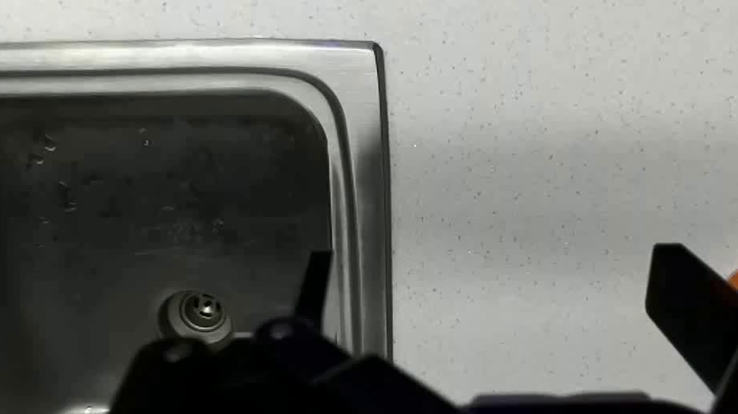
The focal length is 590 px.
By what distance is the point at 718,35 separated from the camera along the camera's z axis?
44.4 cm

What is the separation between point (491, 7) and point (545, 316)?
0.267 m

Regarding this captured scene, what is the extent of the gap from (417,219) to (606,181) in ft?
0.522

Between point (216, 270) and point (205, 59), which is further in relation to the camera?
point (216, 270)

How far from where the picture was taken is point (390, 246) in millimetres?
502

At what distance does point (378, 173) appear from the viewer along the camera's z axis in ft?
1.559

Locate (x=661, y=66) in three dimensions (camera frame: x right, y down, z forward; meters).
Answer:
(0.228, -0.109, 0.452)

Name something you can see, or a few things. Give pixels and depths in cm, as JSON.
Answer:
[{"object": "sink", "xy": [362, 163], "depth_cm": 47.3}]

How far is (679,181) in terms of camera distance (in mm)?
478

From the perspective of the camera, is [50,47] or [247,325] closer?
[50,47]

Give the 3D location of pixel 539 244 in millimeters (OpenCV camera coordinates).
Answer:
(146, 32, 497)

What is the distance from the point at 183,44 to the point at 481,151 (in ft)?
0.803

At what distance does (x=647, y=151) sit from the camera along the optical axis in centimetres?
47.1

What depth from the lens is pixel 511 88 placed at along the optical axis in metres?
0.459

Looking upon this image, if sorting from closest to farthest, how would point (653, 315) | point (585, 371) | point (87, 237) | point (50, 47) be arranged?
point (653, 315), point (50, 47), point (585, 371), point (87, 237)

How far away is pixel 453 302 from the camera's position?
51.5 centimetres

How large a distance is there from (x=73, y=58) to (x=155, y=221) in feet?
0.725

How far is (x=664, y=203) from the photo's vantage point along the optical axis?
0.484 metres
